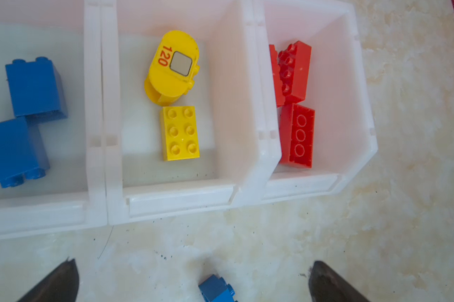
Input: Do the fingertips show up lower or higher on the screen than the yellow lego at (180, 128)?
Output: lower
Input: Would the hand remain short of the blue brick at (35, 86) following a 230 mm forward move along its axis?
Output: no
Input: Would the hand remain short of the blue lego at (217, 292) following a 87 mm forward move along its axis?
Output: no
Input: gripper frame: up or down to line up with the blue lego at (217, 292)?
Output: down
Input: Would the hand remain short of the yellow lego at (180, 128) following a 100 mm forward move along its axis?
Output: yes
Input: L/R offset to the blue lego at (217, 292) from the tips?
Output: right: 2.3 cm
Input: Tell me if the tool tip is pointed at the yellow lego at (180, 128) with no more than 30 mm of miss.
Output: yes
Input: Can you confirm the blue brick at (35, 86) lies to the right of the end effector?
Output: no
